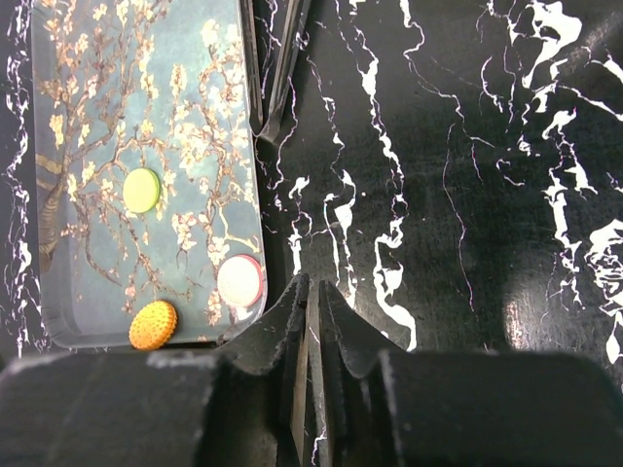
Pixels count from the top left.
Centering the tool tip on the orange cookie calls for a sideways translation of 145 mm to the left.
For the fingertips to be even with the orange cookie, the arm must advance 82 mm.
